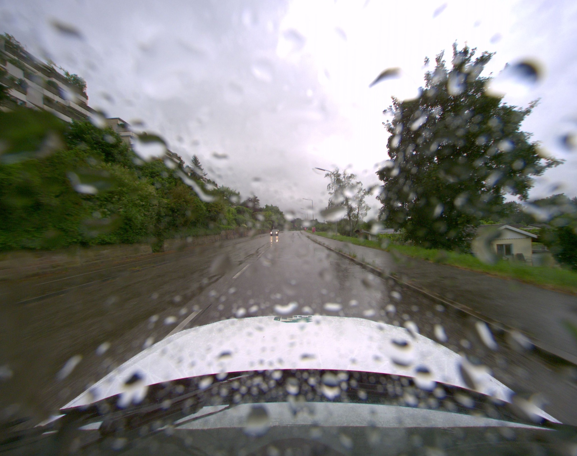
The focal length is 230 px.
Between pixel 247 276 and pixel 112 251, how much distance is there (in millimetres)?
8960

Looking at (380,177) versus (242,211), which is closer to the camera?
(380,177)

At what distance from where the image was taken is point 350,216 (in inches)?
1885

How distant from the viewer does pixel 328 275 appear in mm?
7454

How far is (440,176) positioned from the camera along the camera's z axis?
12557 mm

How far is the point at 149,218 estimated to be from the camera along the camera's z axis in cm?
1483

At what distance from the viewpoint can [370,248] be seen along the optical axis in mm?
13828

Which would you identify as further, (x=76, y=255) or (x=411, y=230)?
(x=411, y=230)

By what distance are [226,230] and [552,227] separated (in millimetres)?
31479

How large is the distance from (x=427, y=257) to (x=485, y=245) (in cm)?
1333

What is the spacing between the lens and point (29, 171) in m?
7.46

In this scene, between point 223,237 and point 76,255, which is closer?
point 76,255

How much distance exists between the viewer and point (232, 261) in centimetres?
1130

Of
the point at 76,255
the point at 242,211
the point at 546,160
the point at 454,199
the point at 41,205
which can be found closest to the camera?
the point at 41,205

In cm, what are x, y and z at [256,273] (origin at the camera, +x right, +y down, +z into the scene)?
(-109, 154, 793)

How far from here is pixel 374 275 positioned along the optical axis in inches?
336

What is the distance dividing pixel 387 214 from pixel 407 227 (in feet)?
7.18

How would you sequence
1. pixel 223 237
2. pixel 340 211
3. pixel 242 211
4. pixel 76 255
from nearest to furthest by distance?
pixel 76 255 < pixel 223 237 < pixel 340 211 < pixel 242 211

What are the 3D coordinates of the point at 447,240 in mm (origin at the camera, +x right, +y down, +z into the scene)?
(10643, 853, 15629)

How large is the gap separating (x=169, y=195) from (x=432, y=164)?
706 inches

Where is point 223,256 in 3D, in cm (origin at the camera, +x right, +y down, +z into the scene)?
(-363, 161, 1317)

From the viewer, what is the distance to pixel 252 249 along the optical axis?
17.9 m

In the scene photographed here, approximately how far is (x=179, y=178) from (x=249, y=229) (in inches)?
1286
